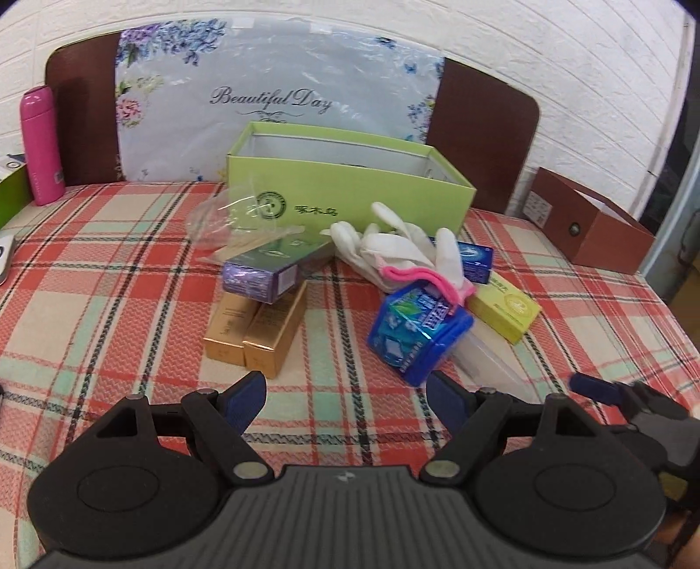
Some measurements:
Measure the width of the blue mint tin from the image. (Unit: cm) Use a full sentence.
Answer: The real width of the blue mint tin is roughly 6.0 cm.
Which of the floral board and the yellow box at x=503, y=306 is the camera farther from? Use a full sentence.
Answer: Of the floral board and the yellow box at x=503, y=306, the more distant from the viewpoint is the floral board.
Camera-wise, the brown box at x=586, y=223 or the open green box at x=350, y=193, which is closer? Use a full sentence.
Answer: Of the brown box at x=586, y=223 and the open green box at x=350, y=193, the shallower in depth is the open green box.
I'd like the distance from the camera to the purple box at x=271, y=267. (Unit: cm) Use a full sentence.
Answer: The purple box at x=271, y=267 lies at roughly 21.2 cm from the camera.
